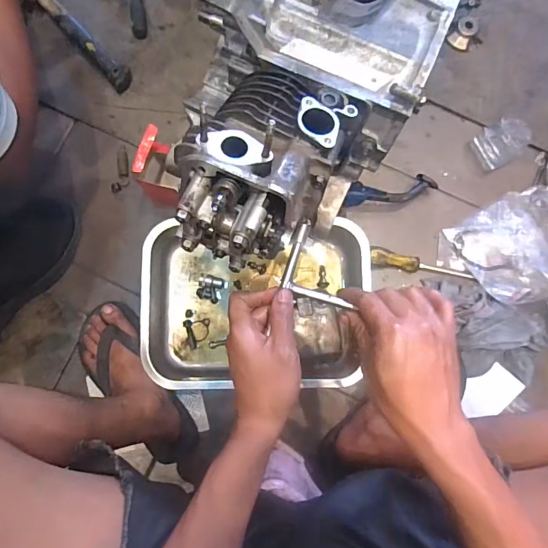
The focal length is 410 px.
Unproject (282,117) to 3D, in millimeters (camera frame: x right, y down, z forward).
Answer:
(7, -136, 356)

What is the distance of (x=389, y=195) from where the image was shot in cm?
67.3

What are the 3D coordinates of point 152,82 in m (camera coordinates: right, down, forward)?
(-0.220, -0.347, 0.740)

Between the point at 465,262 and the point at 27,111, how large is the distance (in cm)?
68.2

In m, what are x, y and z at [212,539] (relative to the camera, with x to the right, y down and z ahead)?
(-0.049, 0.214, 0.324)

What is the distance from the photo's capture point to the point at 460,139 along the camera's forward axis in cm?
74.5

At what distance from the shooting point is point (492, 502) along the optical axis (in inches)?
11.24

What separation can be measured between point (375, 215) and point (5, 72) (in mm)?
560

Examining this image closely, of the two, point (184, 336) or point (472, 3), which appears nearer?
point (184, 336)

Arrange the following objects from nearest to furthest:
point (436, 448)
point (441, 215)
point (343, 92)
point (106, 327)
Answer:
1. point (436, 448)
2. point (343, 92)
3. point (106, 327)
4. point (441, 215)

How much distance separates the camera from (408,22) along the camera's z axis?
37.6 centimetres

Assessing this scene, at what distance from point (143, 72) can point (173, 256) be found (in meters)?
0.349

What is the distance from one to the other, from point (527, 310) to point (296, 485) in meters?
0.475

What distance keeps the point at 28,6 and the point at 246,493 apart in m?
0.883

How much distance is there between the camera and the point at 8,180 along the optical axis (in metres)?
0.649

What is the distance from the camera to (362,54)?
0.374 meters

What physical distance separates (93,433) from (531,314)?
68.2 cm

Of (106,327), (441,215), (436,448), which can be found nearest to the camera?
(436,448)

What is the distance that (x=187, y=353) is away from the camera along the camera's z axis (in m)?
0.668

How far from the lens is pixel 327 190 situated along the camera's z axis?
19.01 inches

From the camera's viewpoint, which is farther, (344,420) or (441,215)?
(441,215)

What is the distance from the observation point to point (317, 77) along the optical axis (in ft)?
1.224

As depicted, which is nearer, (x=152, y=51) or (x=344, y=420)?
(x=344, y=420)
